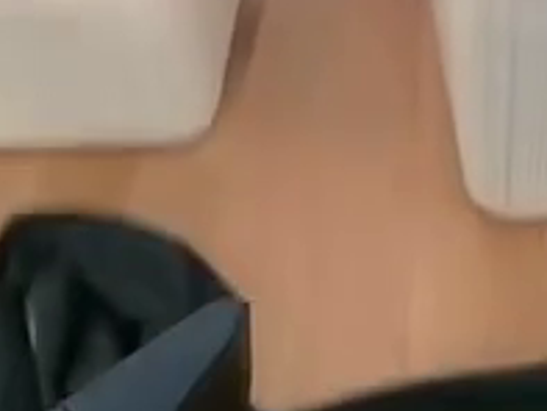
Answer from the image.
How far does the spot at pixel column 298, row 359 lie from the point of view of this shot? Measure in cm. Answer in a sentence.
I'd estimate 37.7 centimeters.

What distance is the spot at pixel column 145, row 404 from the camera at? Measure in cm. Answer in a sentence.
I'd say 7.7 centimeters.

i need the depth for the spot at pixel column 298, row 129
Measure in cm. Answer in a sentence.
That's 45.9 centimeters.

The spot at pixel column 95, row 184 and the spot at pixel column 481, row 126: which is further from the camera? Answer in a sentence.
The spot at pixel column 95, row 184 is more distant.

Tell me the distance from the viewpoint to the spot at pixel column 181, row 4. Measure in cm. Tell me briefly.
Approximately 39.3 centimeters.

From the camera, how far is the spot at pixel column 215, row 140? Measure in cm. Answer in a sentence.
It's 46.2 centimeters away.

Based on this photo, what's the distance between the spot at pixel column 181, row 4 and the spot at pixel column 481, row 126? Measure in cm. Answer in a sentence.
That's roughly 14.0 centimeters.

